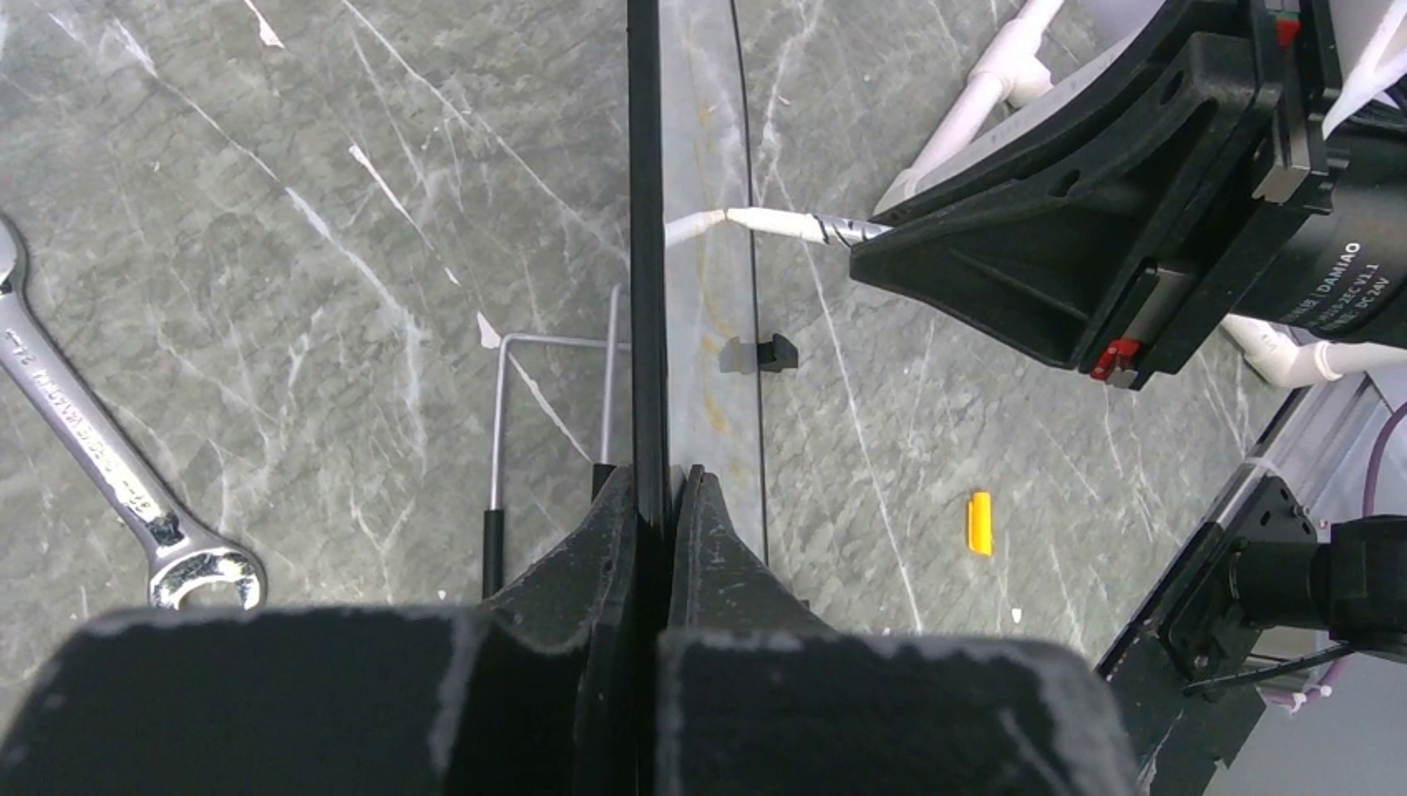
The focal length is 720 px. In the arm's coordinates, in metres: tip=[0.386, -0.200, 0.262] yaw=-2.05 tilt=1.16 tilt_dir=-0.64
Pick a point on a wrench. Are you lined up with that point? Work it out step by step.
Wrench: pixel (100, 448)
Going straight down, the gripper lands at: (526, 541)
Offset right in the picture ≈ -0.189 m
Offset up in the picture ≈ 0.034 m
Picture right, in the arm's axes = (cos(yaw), sin(yaw)) = (cos(-2.05), sin(-2.05)) = (-0.461, -0.887)
Picture up, in the arm's axes = (-sin(yaw), cos(yaw)) = (0.887, -0.461)
Move = offset right × picture right + offset up × picture up = -0.189 × (-0.461, -0.887) + 0.034 × (0.887, -0.461) = (0.117, 0.152) m
New position = tip + move = (0.386, -0.200) + (0.117, 0.152) = (0.503, -0.048) m
Length of the move = √(0.117² + 0.152²) = 0.192 m
Lined up (within 0.02 m)? 0.192 ≥ 0.02, so no
